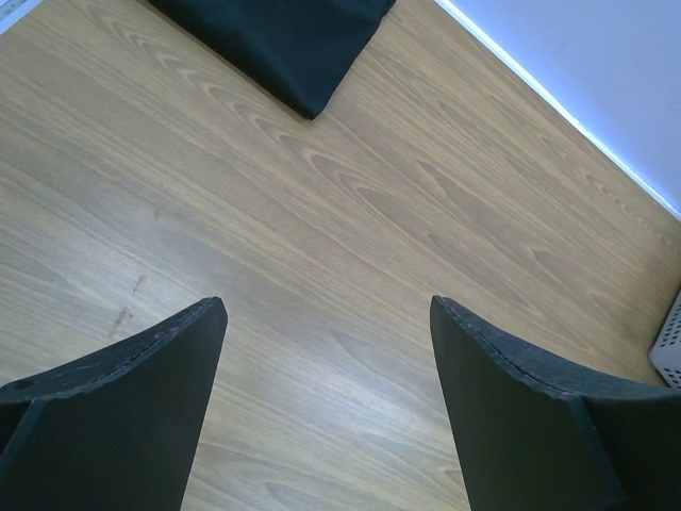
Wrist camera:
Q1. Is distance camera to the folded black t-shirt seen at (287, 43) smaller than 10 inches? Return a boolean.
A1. false

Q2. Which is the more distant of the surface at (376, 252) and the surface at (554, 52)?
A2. surface at (554, 52)

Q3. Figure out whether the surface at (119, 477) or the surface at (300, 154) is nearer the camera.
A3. surface at (119, 477)

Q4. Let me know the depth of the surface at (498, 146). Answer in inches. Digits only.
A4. 20.8

